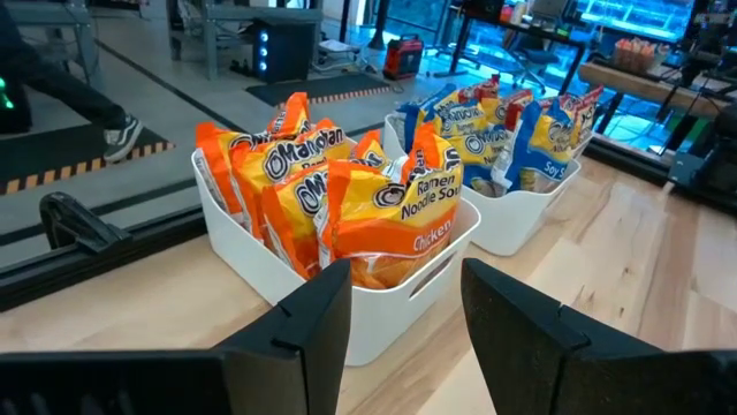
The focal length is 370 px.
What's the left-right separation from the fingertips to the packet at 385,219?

0.3 cm left

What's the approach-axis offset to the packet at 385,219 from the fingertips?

9.5 cm

